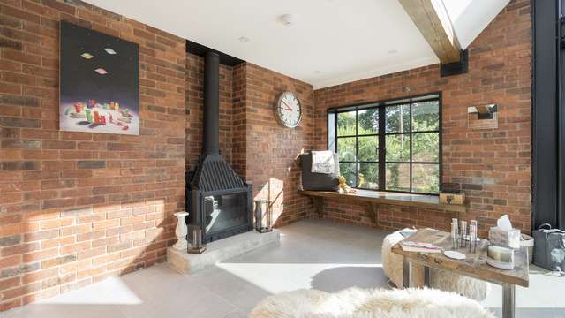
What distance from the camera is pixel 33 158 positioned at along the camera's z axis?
6.91 feet

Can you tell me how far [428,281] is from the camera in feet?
7.03

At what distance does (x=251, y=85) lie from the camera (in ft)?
12.7

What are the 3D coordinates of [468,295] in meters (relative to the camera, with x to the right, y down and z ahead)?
(1.47, 1.08, 2.09)

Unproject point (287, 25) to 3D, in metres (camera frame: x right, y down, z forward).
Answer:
(0.05, -1.36, 2.70)

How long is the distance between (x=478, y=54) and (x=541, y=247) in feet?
7.51

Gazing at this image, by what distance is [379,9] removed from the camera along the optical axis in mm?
2469

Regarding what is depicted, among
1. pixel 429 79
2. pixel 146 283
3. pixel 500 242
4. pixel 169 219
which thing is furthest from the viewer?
pixel 429 79

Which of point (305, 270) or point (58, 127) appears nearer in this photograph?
point (58, 127)

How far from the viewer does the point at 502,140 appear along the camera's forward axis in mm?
3133

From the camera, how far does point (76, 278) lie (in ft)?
7.61

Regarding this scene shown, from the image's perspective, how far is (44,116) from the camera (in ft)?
7.08

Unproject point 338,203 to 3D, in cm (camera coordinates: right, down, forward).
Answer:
(100, 79, 471)

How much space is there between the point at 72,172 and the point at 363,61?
12.1 ft

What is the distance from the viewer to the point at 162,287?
2352 mm

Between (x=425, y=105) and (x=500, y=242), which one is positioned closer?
(x=500, y=242)

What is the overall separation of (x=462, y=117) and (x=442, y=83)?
532 millimetres

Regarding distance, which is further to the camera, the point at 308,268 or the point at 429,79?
the point at 429,79

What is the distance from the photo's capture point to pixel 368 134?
14.6 feet

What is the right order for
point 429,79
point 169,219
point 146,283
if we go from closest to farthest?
point 146,283, point 169,219, point 429,79

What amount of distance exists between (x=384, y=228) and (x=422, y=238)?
1.99m

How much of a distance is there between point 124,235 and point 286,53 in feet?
9.27

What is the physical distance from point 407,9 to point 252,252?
9.60 ft
